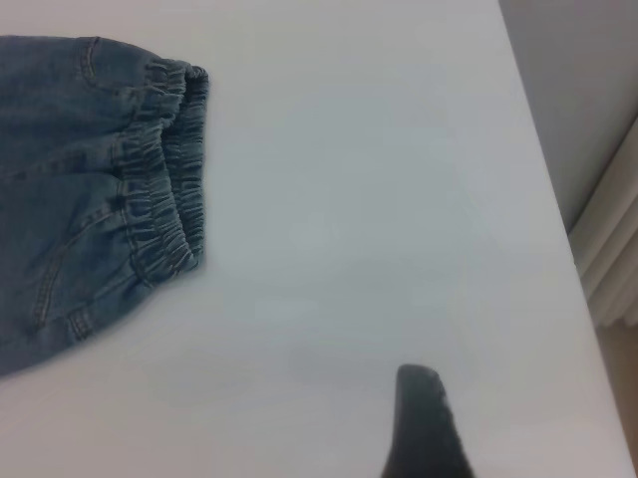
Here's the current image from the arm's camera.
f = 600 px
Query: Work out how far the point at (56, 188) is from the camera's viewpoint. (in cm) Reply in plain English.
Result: I'd estimate 52.1 centimeters.
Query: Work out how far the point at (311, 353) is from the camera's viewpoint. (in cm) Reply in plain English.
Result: I'd estimate 44.4 centimeters.
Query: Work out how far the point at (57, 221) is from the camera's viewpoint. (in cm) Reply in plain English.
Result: I'd estimate 50.0 centimeters.
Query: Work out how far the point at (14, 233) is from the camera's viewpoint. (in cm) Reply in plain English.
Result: I'd estimate 49.9 centimeters.
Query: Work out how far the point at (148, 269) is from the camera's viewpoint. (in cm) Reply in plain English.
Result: I'd estimate 47.3 centimeters.
